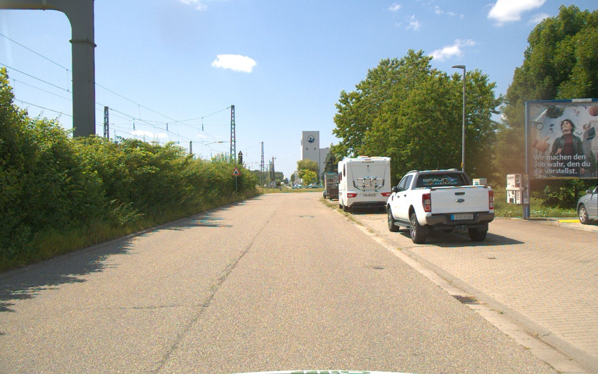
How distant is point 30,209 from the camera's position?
381 inches

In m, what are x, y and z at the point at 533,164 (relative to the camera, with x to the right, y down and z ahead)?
(8.57, -0.69, 18.77)

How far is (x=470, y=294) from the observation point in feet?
23.5

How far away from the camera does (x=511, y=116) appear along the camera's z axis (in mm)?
27749

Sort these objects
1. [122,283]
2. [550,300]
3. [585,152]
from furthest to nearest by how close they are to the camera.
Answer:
[585,152] > [122,283] > [550,300]

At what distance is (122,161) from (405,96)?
21086 millimetres

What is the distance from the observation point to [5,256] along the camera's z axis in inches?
317

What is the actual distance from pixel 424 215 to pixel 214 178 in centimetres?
2163

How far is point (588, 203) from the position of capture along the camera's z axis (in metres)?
15.4

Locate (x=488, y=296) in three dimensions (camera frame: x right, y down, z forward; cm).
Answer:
(251, 146, 682)

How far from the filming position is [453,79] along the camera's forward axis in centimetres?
3578

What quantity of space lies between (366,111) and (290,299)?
29.8 m

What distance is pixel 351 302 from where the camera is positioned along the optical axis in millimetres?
6515

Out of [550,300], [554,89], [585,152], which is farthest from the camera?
[554,89]

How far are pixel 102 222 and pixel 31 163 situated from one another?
9.52 ft

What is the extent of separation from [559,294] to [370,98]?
2851 cm

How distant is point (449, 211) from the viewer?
475 inches

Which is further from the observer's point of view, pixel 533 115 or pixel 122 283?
pixel 533 115

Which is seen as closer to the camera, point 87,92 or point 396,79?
point 87,92

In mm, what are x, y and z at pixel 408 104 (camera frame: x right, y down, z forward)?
(6663, -4814, 32005)

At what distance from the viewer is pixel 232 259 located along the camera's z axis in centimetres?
1029

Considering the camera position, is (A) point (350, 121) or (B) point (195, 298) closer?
(B) point (195, 298)

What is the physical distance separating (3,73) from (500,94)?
30.3m
